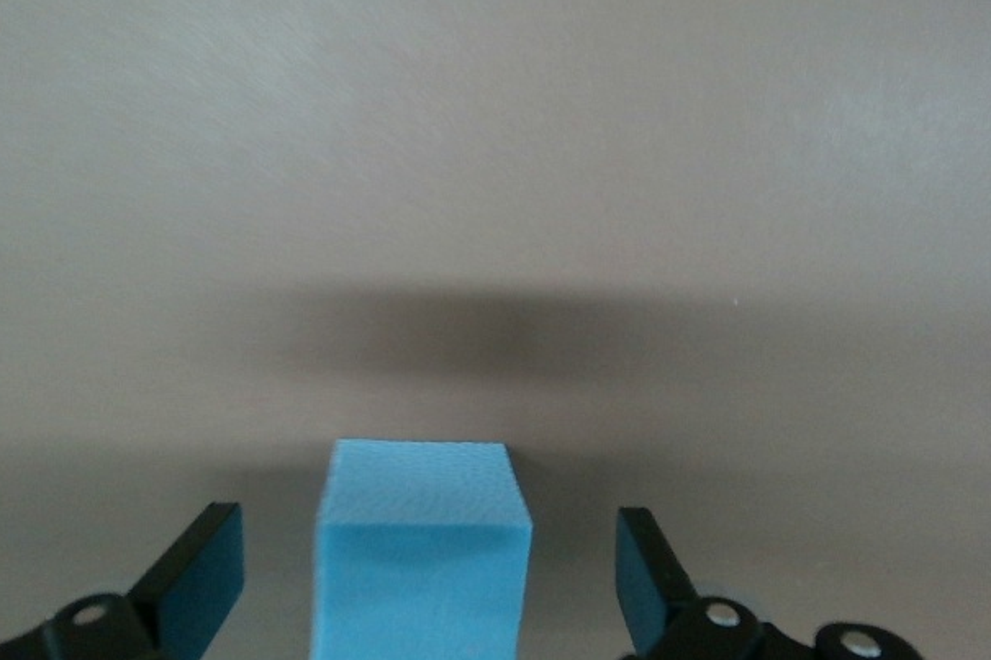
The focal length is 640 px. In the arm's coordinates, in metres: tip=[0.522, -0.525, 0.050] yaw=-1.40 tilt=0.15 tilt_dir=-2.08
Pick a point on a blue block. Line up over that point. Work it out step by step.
Blue block: pixel (421, 551)
Spot straight below the gripper: (432, 518)
Gap right in the picture ≈ -0.003 m
Gap up in the picture ≈ -0.004 m
Picture right, in the arm's axes = (cos(yaw), sin(yaw)) = (cos(-1.40), sin(-1.40)) = (0.170, -0.985)
Picture up, in the arm's axes = (-sin(yaw), cos(yaw)) = (0.985, 0.170)
Move = gap right × picture right + gap up × picture up = -0.003 × (0.170, -0.985) + (-0.004) × (0.985, 0.170) = (-0.004, 0.002) m
Target = tip + move = (0.522, -0.525) + (-0.004, 0.002) = (0.518, -0.523) m
Length of the move = √((-0.004)² + 0.002²) = 0.004 m
Lined up before moving (within 0.02 m)? 0.004 < 0.02, so yes
